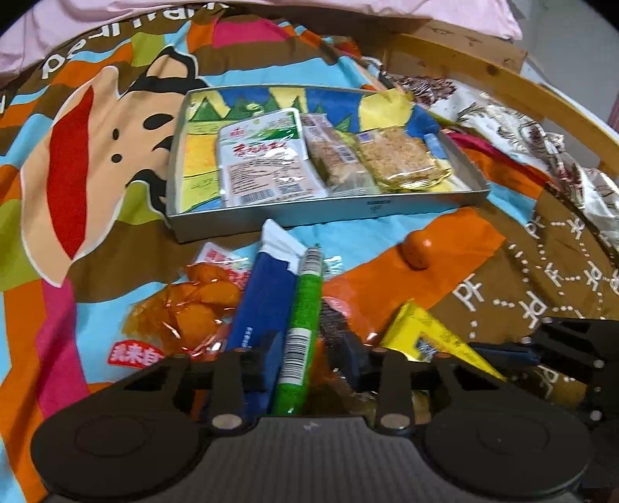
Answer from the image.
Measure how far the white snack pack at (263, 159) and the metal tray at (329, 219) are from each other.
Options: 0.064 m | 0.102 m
0.102 m

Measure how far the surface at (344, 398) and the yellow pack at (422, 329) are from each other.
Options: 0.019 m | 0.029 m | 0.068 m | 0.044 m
0.068 m

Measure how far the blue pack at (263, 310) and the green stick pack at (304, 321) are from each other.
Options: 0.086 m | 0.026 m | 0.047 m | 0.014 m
0.026 m

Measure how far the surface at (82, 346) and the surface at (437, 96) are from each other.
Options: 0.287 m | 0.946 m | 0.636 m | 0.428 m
0.636 m

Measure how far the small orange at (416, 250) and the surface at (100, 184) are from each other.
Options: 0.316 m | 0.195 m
0.316 m

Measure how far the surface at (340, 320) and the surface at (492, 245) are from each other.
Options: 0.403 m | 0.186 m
0.186 m

